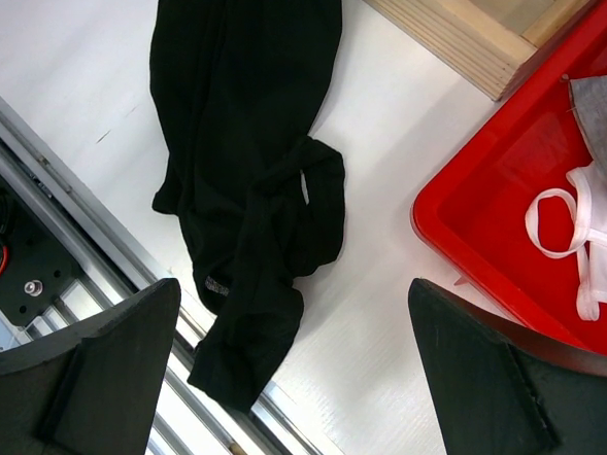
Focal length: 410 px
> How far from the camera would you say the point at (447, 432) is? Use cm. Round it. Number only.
11
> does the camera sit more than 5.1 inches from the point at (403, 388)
yes
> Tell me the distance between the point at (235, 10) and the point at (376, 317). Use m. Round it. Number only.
0.28
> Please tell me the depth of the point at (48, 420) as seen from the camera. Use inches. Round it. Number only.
3
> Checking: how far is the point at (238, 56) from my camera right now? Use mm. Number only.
332
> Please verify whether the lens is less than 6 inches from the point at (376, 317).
no
